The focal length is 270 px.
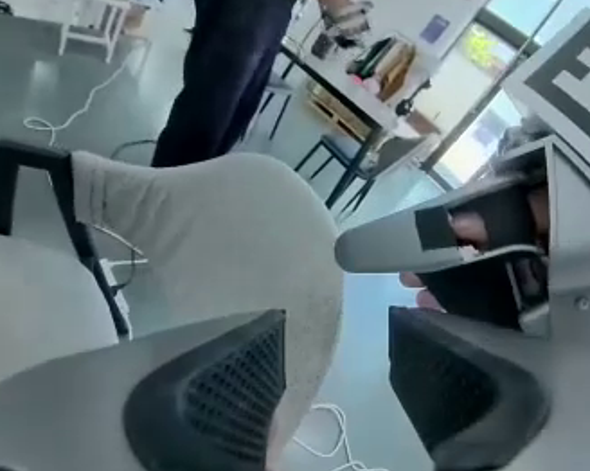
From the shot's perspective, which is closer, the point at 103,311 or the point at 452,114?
the point at 103,311

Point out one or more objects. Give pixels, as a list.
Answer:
- backrest (234, 234)

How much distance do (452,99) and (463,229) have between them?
14.378 ft

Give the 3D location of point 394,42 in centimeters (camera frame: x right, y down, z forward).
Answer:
(139.5, -276.6, 310.7)

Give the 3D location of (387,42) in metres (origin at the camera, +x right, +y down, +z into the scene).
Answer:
(1.299, -2.788, 3.154)

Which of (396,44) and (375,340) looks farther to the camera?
(396,44)

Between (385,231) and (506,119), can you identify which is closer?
(385,231)

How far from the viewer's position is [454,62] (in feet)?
10.096

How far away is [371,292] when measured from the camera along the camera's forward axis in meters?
1.555

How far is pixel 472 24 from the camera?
271.8cm

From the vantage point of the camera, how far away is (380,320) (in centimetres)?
143.9

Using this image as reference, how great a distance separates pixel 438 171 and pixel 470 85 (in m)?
1.443

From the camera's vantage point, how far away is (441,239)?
11.7cm

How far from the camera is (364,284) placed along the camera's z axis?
1562 mm

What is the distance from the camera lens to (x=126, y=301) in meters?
0.869

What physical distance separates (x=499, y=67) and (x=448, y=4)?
1.245 metres

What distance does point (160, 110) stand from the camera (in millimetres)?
1585

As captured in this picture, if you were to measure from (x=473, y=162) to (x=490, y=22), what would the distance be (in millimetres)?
2214
